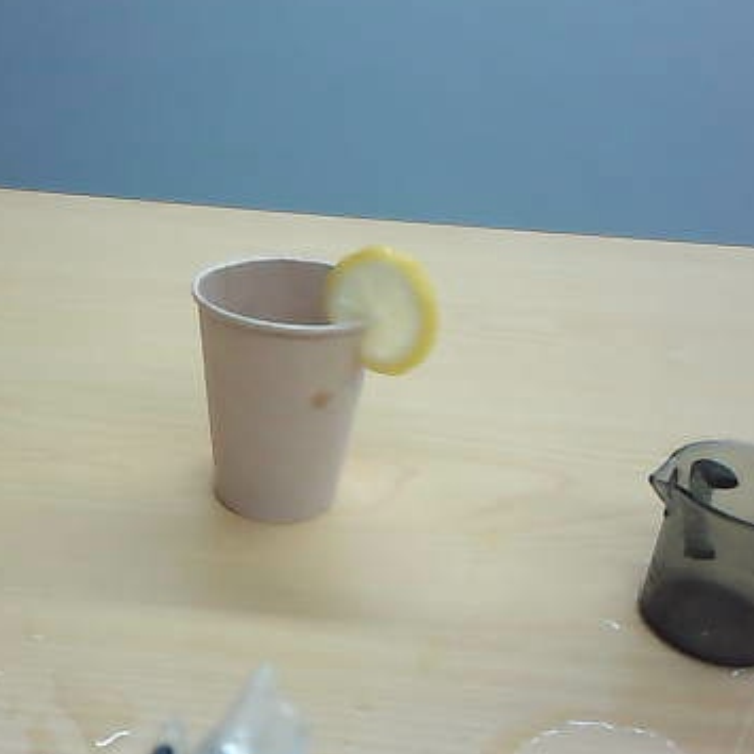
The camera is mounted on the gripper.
[request] What distance separates the beige cup from the camera? Use centimetres. Tell me briefly.
[reply] 36 cm.
[request] The beige cup — real length? Use centimetres. Tell me briefly.
[reply] Approximately 11 cm.
[request] How wide should I open the fingers to get around the beige cup? Use centimetres. Tell me briefly.
[reply] roughly 6 cm
